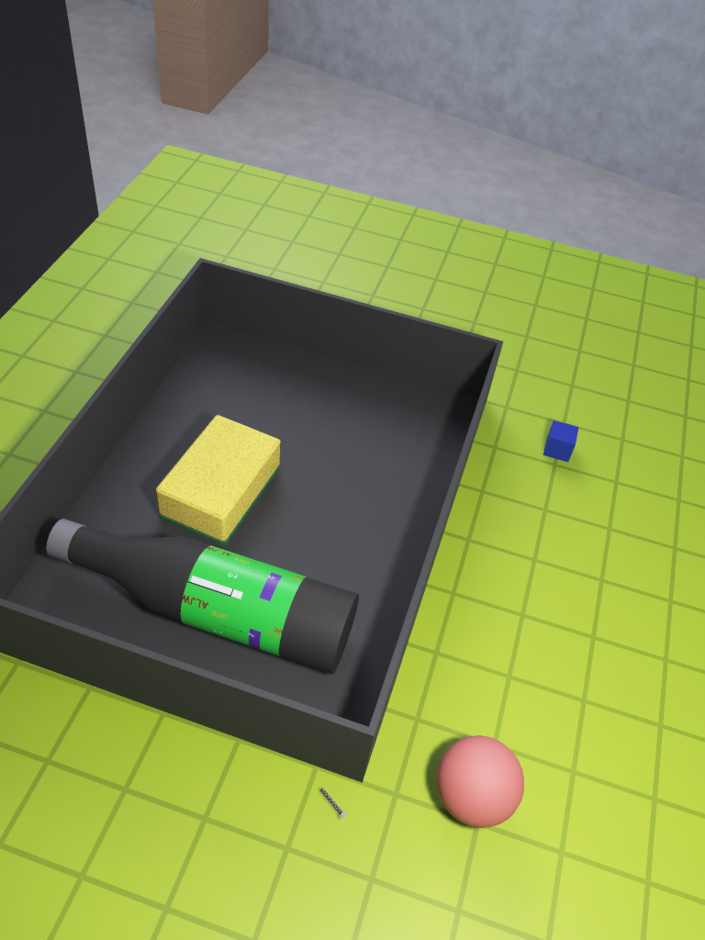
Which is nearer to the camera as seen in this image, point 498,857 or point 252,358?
point 498,857

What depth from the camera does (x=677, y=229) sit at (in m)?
2.706

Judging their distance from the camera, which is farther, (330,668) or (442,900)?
(330,668)

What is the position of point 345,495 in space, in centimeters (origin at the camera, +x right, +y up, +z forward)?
(-0.6, -2.2, 74.4)

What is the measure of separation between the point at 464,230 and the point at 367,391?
31.4cm

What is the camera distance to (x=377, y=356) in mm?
840

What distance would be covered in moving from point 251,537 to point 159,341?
8.25 inches

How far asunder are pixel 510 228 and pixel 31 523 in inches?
88.40

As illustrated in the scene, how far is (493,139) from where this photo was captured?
297.9 centimetres

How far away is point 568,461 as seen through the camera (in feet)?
2.608

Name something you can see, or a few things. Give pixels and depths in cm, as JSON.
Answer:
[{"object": "cube", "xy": [561, 441], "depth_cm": 78.0}, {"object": "bottle", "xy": [219, 592], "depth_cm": 60.4}]

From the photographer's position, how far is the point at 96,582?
26.22 inches

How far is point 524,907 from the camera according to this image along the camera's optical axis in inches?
21.32

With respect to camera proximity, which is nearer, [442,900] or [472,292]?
[442,900]

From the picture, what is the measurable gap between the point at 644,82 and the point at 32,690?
2.715 m

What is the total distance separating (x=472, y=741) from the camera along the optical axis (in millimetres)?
558

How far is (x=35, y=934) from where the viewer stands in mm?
509

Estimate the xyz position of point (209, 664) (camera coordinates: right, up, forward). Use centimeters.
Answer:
(-10.4, -14.2, 62.9)
